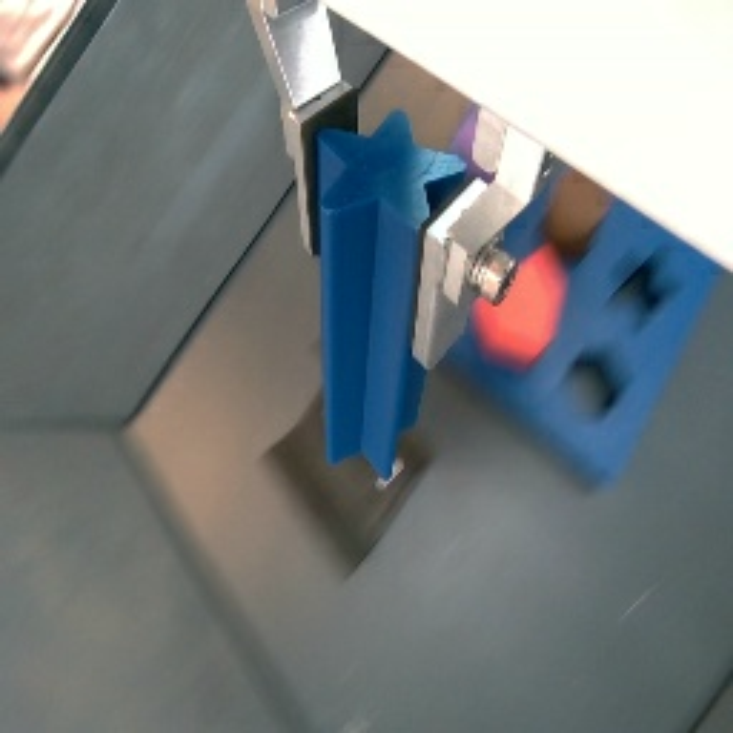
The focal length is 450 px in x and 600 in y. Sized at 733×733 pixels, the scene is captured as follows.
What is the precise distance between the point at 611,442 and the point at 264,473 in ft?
1.050

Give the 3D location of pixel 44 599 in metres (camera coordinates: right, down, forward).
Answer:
(-0.289, 0.161, 0.407)

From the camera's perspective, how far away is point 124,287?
47.5 cm

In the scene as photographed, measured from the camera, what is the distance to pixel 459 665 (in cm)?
39.3

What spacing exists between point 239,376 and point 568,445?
12.95 inches

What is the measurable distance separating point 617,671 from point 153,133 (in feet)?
1.843

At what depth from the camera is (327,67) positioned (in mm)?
129

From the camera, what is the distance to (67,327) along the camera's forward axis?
1.541 ft

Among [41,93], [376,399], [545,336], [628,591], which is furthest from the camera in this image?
[41,93]

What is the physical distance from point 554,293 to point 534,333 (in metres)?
0.026

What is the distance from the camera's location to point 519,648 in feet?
1.257

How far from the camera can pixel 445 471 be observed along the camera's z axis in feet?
1.378

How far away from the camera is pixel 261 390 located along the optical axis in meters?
0.480

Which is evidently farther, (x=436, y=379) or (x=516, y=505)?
(x=436, y=379)

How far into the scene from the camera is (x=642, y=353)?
34.6 cm

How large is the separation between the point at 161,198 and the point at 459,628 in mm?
432

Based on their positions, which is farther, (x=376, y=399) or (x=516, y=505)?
(x=516, y=505)

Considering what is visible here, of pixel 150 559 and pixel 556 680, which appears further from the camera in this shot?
pixel 150 559

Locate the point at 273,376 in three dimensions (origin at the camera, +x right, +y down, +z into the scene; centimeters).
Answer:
(-9.1, 0.8, 47.8)

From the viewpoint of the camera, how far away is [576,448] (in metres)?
0.349

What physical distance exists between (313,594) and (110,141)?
390mm

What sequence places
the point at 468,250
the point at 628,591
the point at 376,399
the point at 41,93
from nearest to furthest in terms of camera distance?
the point at 468,250 → the point at 376,399 → the point at 628,591 → the point at 41,93

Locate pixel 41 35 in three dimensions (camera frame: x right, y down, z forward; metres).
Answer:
(-0.315, -0.246, 0.440)
